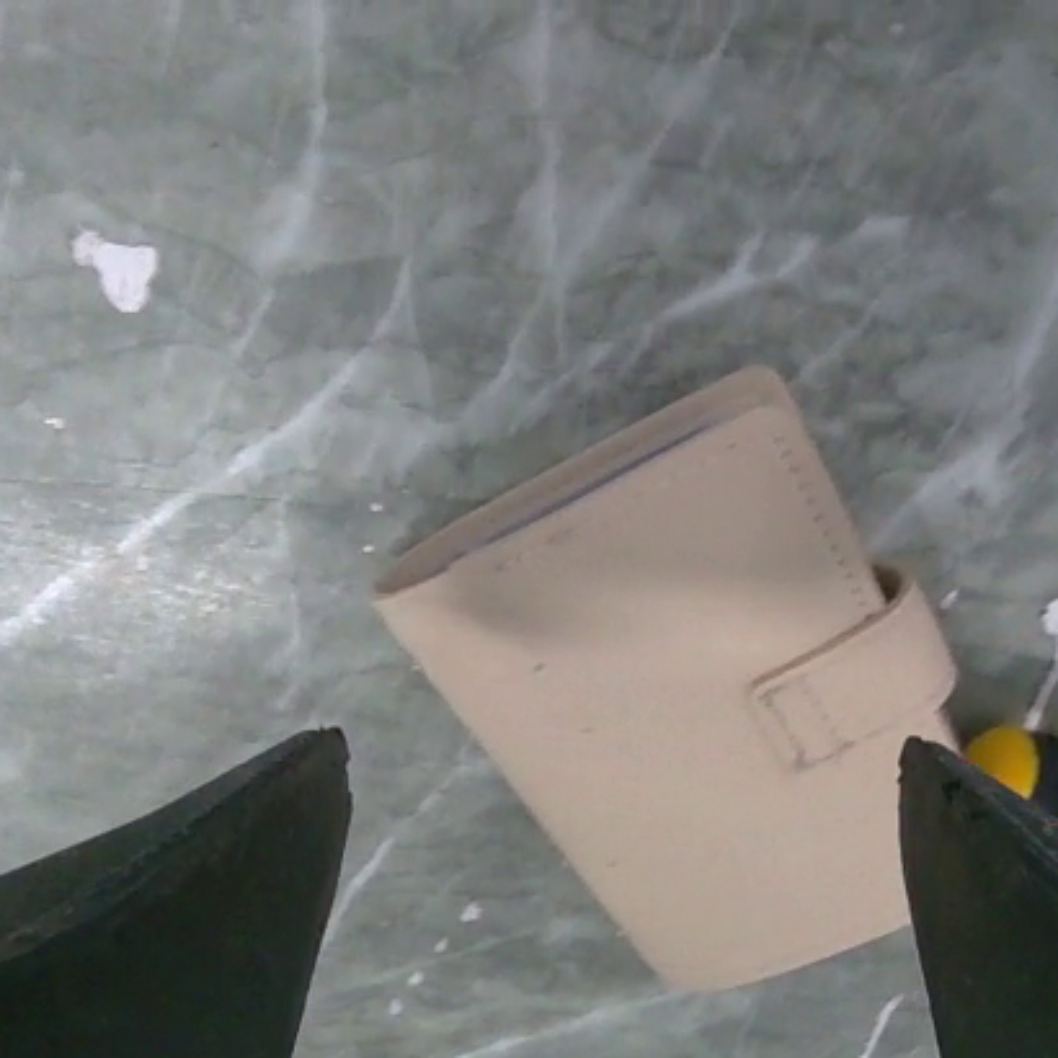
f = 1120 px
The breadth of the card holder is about 8 centimeters.
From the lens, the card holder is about 18 centimeters away.
